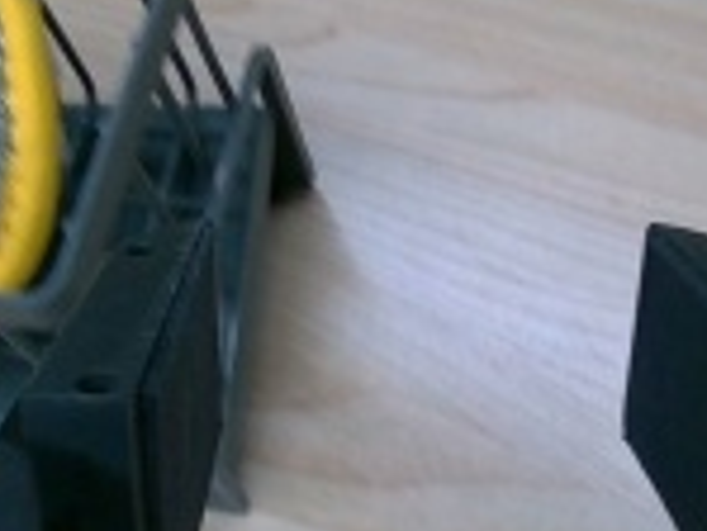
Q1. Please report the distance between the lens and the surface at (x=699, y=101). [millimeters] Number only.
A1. 273

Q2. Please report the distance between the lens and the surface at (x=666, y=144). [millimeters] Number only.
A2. 269

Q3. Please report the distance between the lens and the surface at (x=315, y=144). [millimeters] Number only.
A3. 291

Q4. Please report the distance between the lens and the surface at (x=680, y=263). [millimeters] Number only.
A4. 97

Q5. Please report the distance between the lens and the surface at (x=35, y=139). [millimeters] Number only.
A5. 189

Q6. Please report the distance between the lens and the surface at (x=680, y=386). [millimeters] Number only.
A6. 96

